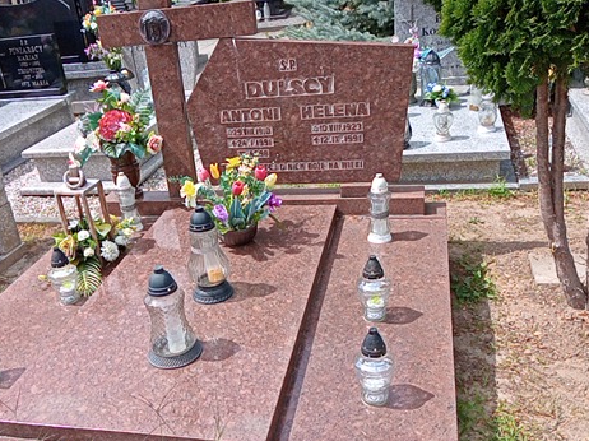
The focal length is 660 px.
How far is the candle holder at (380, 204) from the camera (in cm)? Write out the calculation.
Edge pixels: (379, 173), (379, 244)
True size ≈ 31.3 cm
Apparent size = 244 - 173 = 71 px
Distance = focal length · true size / apparent size = 660 · 31.3 / 71 = 291.0 cm
